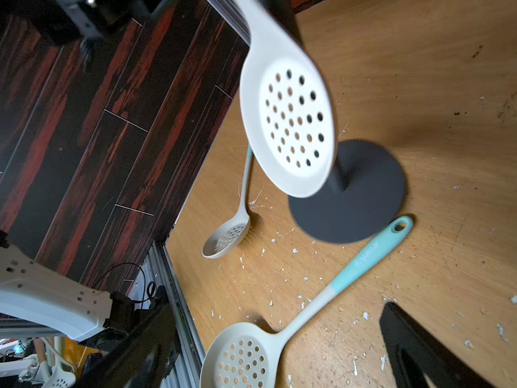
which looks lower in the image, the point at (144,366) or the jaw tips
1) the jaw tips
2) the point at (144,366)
2
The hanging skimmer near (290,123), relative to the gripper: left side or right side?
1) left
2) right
2
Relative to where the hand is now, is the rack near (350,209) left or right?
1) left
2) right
2
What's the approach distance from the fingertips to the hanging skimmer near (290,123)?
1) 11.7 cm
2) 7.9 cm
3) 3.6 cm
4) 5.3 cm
1
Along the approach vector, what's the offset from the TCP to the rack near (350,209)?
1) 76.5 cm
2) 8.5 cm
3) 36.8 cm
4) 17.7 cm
4
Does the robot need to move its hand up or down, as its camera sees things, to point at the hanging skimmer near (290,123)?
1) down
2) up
2
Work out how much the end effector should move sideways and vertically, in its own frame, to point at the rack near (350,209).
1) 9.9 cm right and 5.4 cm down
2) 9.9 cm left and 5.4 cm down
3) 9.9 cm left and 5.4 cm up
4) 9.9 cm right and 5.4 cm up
1
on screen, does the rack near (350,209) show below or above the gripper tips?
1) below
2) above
2
